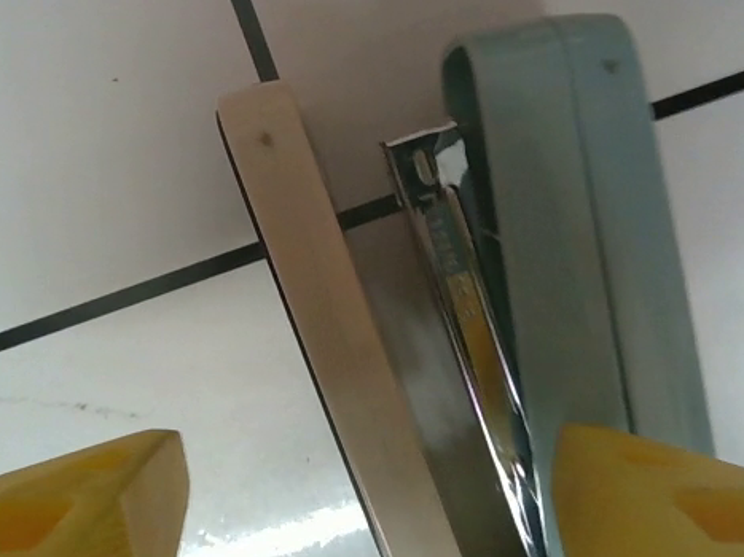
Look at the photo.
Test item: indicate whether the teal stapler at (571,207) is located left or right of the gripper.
Right
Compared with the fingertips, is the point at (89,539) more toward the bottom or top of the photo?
Bottom
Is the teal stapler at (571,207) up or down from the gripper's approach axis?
Up
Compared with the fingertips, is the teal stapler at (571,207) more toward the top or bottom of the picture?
Top
